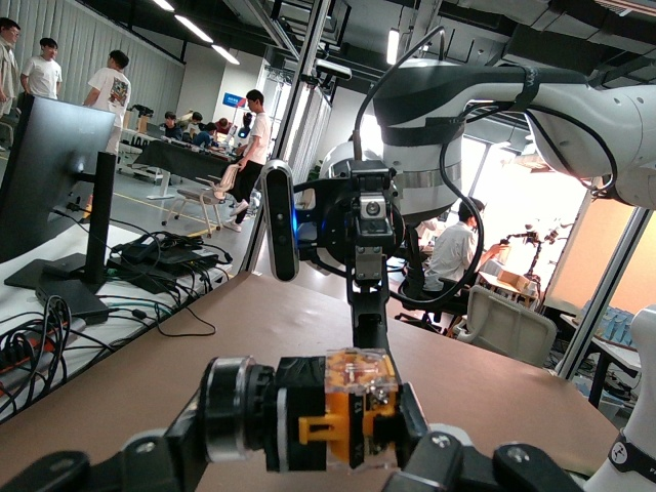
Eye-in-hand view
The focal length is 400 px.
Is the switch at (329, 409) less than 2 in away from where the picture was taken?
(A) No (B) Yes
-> A
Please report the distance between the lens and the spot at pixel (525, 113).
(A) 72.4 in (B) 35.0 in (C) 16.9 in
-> C
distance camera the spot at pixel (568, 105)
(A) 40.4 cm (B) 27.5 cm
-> A
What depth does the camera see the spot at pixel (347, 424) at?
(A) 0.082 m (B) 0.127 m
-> B
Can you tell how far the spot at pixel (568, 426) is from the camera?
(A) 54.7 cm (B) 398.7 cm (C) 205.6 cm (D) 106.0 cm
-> D
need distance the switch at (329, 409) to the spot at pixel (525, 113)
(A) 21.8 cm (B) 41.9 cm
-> B
